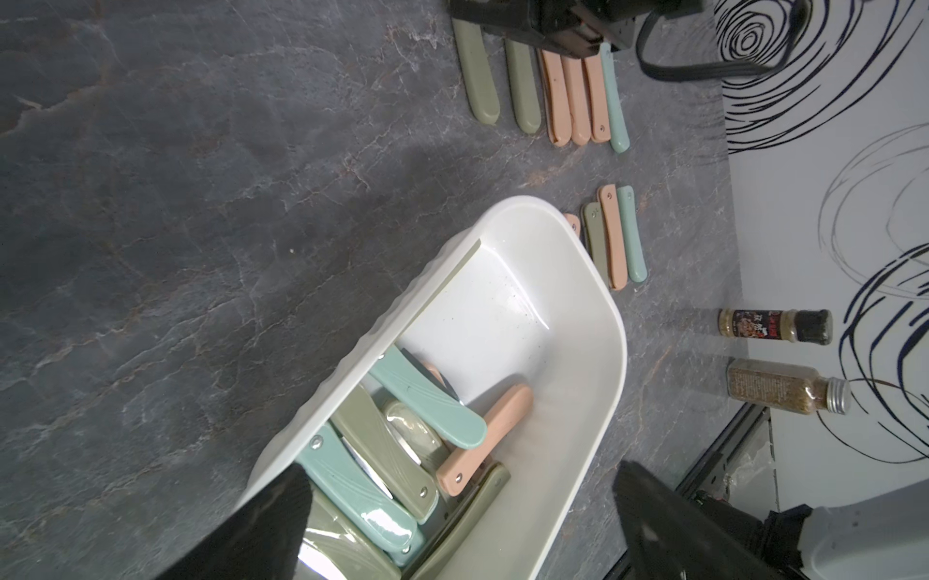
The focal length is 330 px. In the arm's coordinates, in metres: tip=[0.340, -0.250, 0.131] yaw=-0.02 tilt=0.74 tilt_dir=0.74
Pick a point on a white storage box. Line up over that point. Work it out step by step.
White storage box: pixel (508, 312)
Where the gripper would land: (359, 392)
Error right in the picture ≈ 0.124 m
Error up in the picture ≈ 0.037 m
Picture right, in the arm's axes = (cos(yaw), sin(yaw)) = (cos(-0.02), sin(-0.02)) = (1.000, -0.020)
Picture up, in the arm's axes = (-sin(yaw), cos(yaw)) = (0.020, 1.000)
Move = error right * picture right + error up * picture up = 0.124 * (1.000, -0.020) + 0.037 * (0.020, 1.000) = (0.125, 0.035) m
Goal = tip + move = (0.340, -0.250) + (0.125, 0.035) = (0.465, -0.215) m
Length of the move = sqrt(0.125^2 + 0.035^2) = 0.130 m
Lined up before moving (within 0.02 m)? 0.130 >= 0.02, so no
